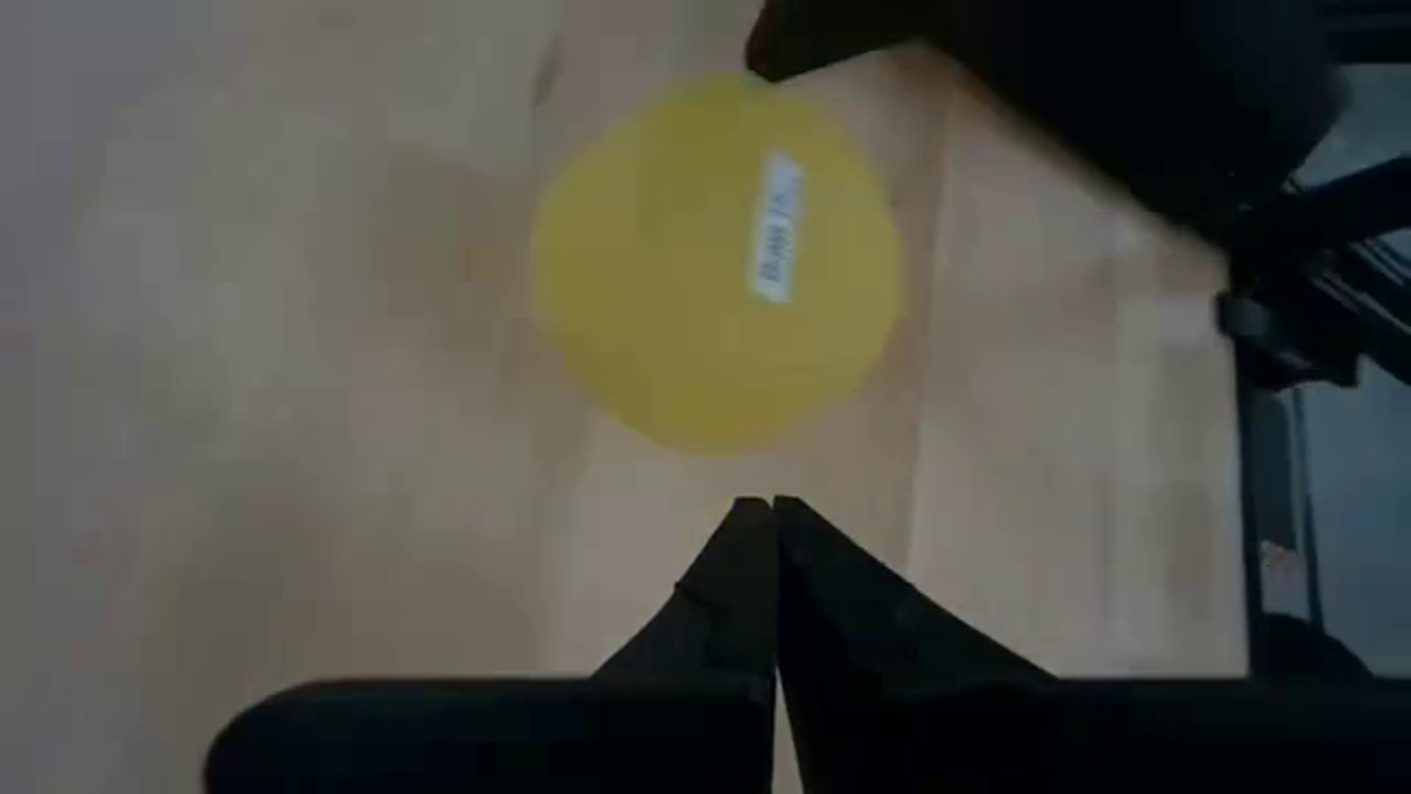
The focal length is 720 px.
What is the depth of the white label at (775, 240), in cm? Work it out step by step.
True size ≈ 4.5 cm
Edge pixels: (769, 300), (785, 156)
Size in the image = √((785 − 769)² + (300 − 156)²) = 145 px
Distance from the camera = focal length × true size ÷ size in the image = 720 × 4.5 ÷ 145 = 22.3 cm
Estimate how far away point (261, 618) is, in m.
0.166
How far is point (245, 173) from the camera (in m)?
0.183
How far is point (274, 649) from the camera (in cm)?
16.6
